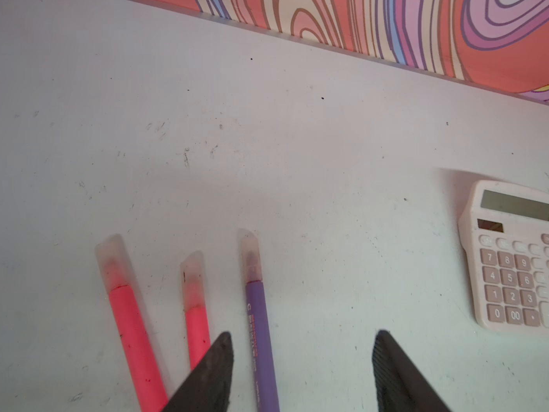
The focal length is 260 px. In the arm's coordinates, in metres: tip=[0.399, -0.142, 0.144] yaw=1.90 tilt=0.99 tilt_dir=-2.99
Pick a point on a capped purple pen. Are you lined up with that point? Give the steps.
Capped purple pen: pixel (261, 345)
Spot straight below the gripper: (260, 352)
Error right in the picture ≈ 0.000 m
Error up in the picture ≈ 0.004 m
Picture right, in the arm's axes = (cos(yaw), sin(yaw)) = (cos(1.90), sin(1.90)) = (-0.323, 0.946)
Picture up, in the arm's axes = (-sin(yaw), cos(yaw)) = (-0.946, -0.323)
Move = error right × picture right + error up × picture up = 0.000 × (-0.323, 0.946) + 0.004 × (-0.946, -0.323) = (-0.004, -0.001) m
New position = tip + move = (0.399, -0.142) + (-0.004, -0.001) = (0.395, -0.143) m
Distance to move = √((-0.004)² + (-0.001)²) = 0.004 m
Lined up (within 0.02 m)? 0.004 < 0.02, so yes
